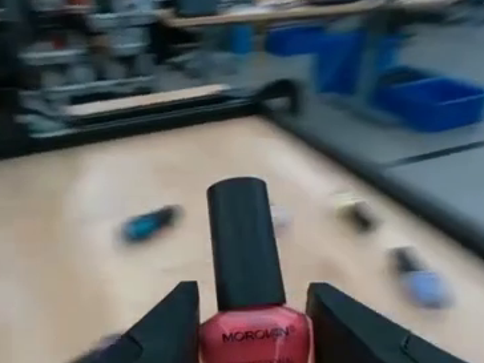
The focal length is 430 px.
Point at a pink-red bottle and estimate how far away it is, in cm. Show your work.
Position in the image: (257, 334)
Edges: (212, 319), (307, 319)
Span in pixels = 307 - 212 = 95 px
True span ≈ 2.0 cm
Depth = focal length × true span / span in pixels = 430 × 2.0 / 95 = 9.1 cm
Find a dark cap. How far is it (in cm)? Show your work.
Position in the image: (246, 259)
Edges: (213, 246), (274, 239)
Span in pixels = √((274 - 213)² + (246 - 239)²) = 61 px
True span ≈ 1.4 cm
Depth = focal length × true span / span in pixels = 430 × 1.4 / 61 = 9.9 cm
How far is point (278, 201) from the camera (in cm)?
46.1
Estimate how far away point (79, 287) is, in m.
0.354
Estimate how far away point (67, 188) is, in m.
0.498
